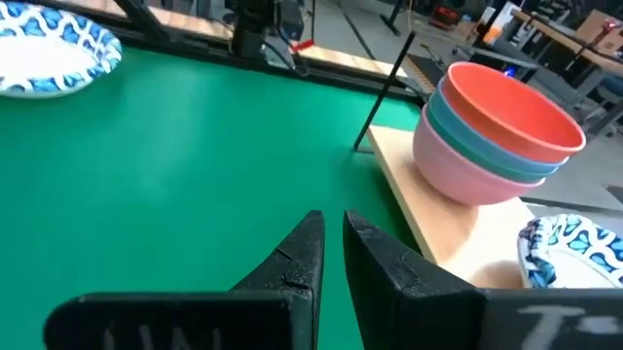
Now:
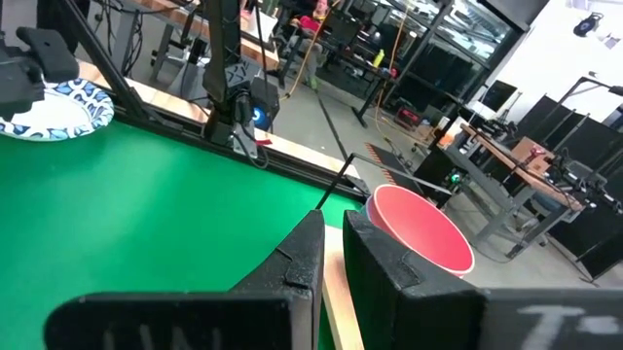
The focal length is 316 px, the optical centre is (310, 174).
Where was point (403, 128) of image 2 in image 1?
[440, 30]
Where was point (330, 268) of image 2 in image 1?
[402, 172]
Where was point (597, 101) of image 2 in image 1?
out of view
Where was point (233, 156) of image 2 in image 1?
[268, 69]
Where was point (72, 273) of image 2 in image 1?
[129, 207]
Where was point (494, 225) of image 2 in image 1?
hidden
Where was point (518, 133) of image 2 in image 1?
[584, 8]
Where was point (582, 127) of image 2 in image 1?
out of view
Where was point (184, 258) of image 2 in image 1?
[241, 180]
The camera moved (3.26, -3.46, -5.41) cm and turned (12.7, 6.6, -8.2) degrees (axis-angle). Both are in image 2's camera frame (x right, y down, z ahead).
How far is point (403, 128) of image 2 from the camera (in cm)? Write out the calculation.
Match in image 1: (440, 30)
Lens distortion: small
Corrected for the turn = (440, 30) rotated by (-12.7, -6.6, 8.2) degrees = (405, 127)
Disparity in x = 405 - 403 = 2 px, too small to triangulate
Estimated depth ~ 535.8 cm
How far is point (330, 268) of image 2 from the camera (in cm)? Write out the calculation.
Match in image 1: (402, 172)
Lens distortion: small
Corrected for the turn = (402, 172) rotated by (-12.7, -6.6, 8.2) degrees = (360, 253)
Disparity in x = 360 - 330 = 30 px
Pixels from centre = 360 - 310 = 50 px
Depth = (focal length * move right - pixels from centre * move ahead) / disparity = (316 * 3.26 - 50 * (-5.41)) / 30 = (1030.16 - (-270.5)) / 30 = 1300.66 / 30 = 43.4 cm
